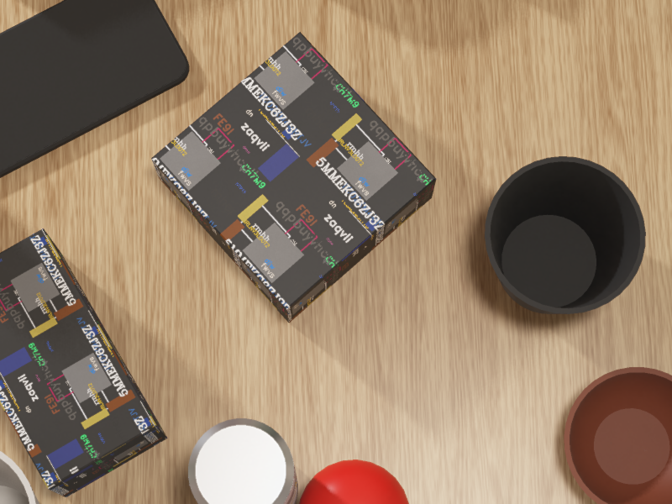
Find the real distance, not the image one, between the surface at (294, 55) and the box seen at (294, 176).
About 71 millimeters
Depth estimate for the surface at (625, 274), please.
About 1011 millimeters
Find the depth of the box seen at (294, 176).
About 1043 millimeters
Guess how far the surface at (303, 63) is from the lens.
About 1056 millimeters
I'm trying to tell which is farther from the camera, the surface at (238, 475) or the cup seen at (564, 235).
The cup seen at (564, 235)
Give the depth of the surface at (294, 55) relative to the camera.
About 1057 millimeters
